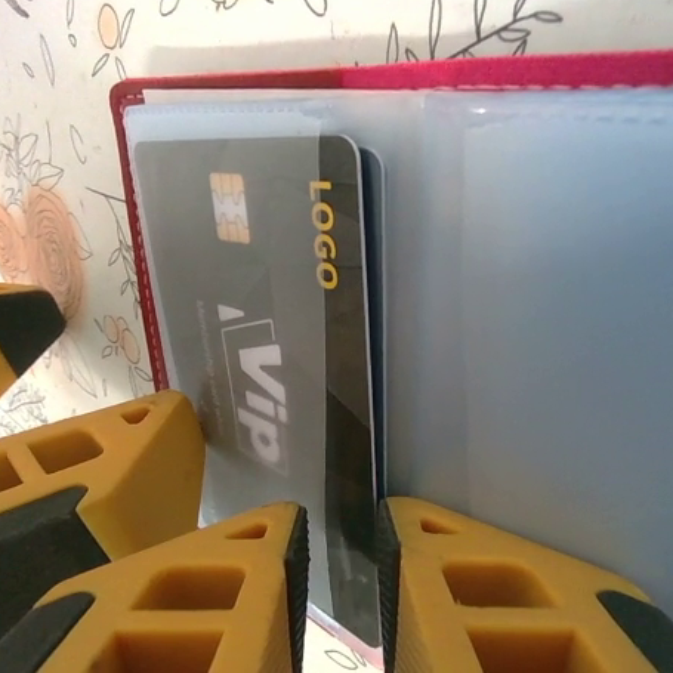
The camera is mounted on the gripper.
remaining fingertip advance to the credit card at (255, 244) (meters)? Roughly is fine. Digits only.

0.02

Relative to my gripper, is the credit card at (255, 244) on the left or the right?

left

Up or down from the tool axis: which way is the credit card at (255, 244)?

up

